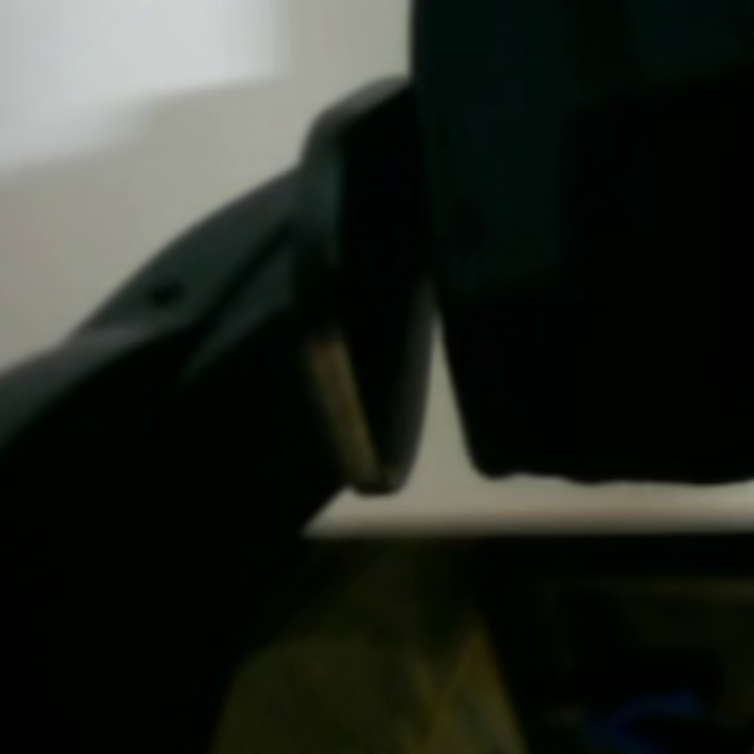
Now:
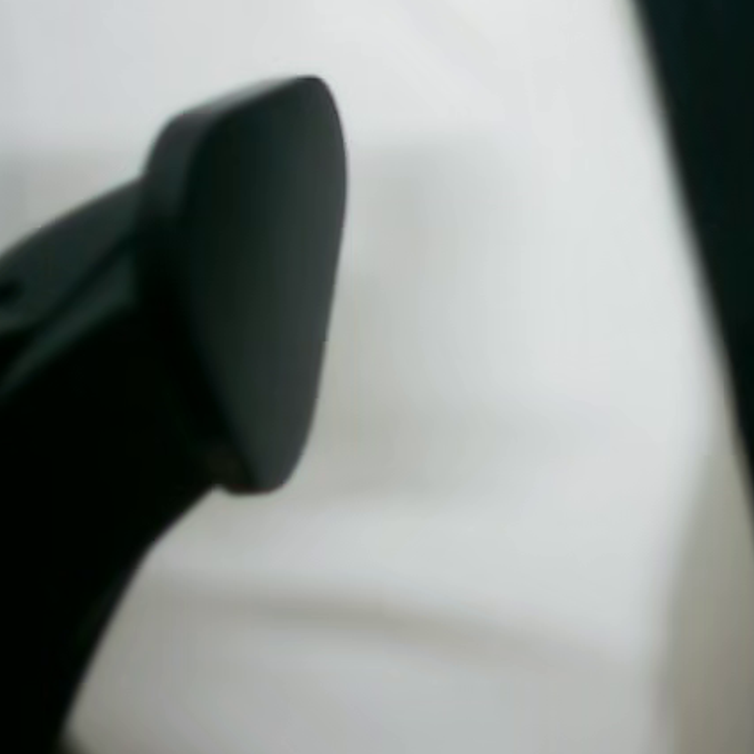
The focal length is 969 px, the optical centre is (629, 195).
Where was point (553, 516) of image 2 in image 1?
out of view
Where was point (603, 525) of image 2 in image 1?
out of view
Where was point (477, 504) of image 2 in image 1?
out of view
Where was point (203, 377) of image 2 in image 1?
on the gripper
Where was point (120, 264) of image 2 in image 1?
on the gripper
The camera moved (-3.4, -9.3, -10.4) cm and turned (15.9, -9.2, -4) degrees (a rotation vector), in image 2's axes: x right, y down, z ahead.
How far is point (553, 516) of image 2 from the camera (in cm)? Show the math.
In image 1: out of view, so can't triangulate
Depth by eye ~ 26.3 cm
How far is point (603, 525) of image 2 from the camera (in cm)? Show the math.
In image 1: out of view, so can't triangulate
Depth by eye ~ 25.7 cm
